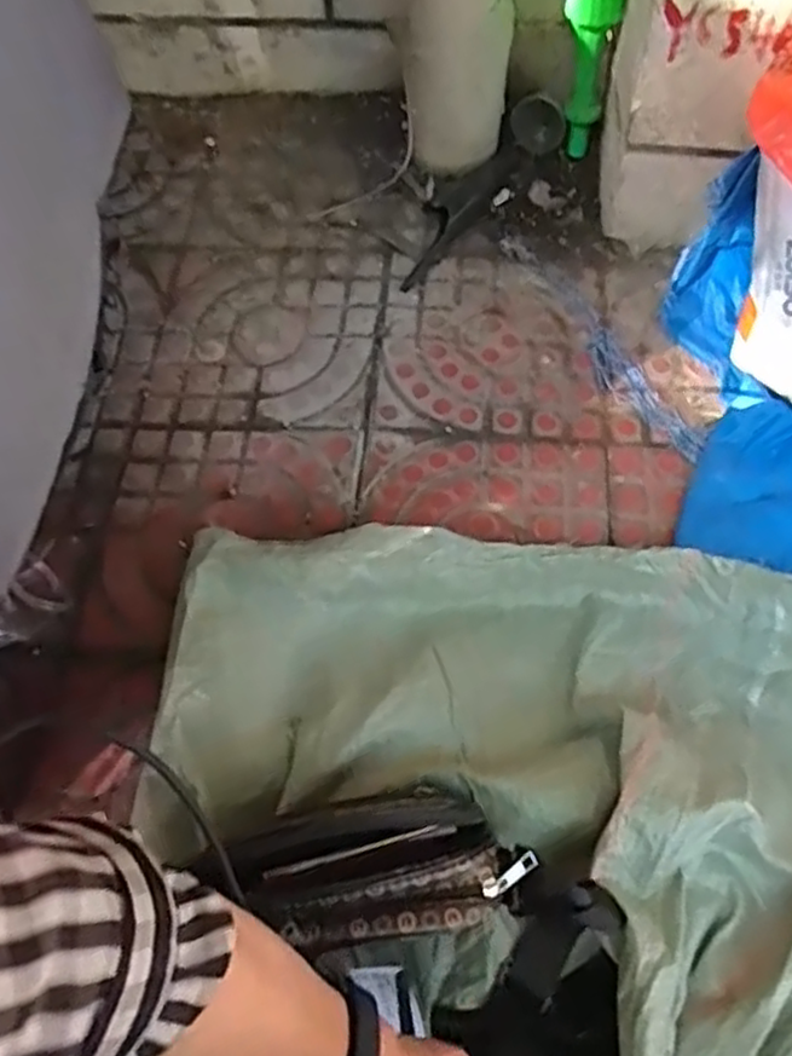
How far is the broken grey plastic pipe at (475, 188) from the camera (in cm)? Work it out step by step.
Endpoints: (557, 103), (400, 290)
Real size ≈ 28.8 cm
Apparent size = sqrt((557 - 400)^2 + (290 - 103)^2) = 244 px
Focal length ≈ 800 px
Depth = focal length * real size / apparent size = 800 * 28.8 / 244 = 94.4 cm
